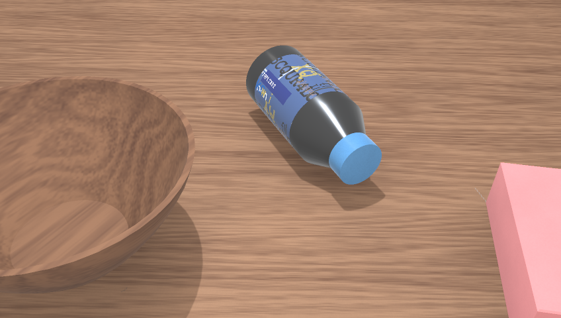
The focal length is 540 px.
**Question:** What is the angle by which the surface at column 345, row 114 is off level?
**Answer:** 28°

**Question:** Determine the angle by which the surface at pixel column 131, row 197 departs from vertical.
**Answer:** 39°

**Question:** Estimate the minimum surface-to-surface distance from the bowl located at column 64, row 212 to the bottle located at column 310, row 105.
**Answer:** 8 centimeters

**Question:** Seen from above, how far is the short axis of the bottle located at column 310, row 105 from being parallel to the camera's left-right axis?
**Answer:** 28°

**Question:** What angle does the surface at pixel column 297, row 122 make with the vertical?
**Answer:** 27°

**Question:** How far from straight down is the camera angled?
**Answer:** 50°

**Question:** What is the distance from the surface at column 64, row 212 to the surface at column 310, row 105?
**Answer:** 16 centimeters

